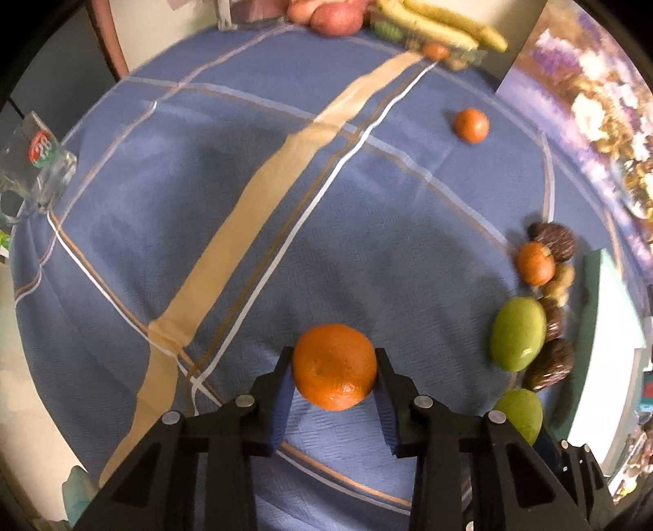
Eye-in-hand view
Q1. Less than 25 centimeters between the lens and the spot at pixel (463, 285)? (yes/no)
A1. Yes

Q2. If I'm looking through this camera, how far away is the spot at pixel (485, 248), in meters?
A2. 0.160

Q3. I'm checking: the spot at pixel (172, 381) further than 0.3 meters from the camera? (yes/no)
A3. No

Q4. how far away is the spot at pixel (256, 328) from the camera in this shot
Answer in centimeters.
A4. 13.4

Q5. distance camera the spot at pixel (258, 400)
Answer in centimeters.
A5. 7.8

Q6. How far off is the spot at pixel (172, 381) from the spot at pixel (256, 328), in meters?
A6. 0.064

